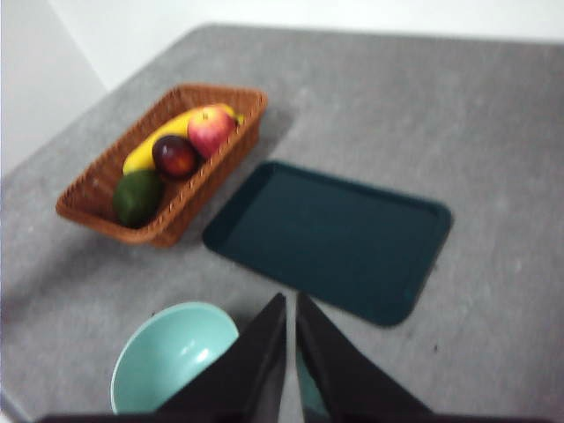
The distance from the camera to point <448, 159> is 0.50 m.
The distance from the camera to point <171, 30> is 0.96 m.
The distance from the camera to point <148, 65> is 0.90 m.
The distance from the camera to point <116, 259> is 0.53 m.
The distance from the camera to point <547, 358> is 0.33 m.
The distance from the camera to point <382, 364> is 0.36 m.
